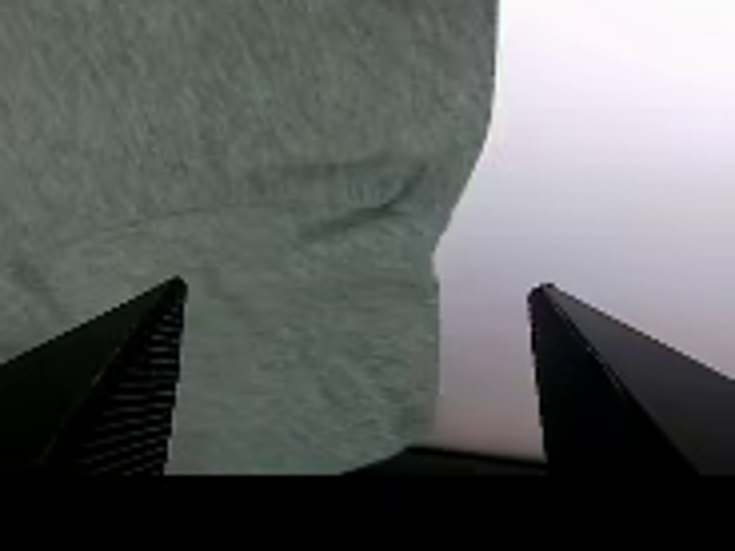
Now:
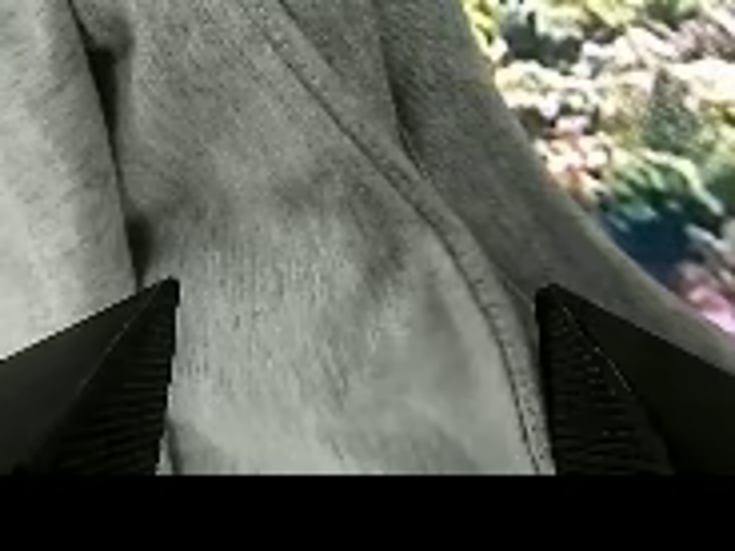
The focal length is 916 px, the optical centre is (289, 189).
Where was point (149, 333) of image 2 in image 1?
on the gripper
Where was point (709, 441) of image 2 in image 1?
on the gripper
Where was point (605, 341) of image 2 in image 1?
on the gripper
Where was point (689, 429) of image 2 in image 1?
on the gripper
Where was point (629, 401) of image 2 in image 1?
on the gripper
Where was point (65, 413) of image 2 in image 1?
on the gripper
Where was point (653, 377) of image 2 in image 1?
on the gripper
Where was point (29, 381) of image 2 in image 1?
on the gripper
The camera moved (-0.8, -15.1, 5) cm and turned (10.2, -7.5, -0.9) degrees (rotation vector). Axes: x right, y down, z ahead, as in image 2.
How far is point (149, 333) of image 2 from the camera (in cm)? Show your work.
In image 1: it moves with the camera, so can't triangulate
Estimated depth ≈ 14.7 cm
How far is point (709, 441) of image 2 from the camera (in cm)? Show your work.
In image 1: it moves with the camera, so can't triangulate
Estimated depth ≈ 11.8 cm
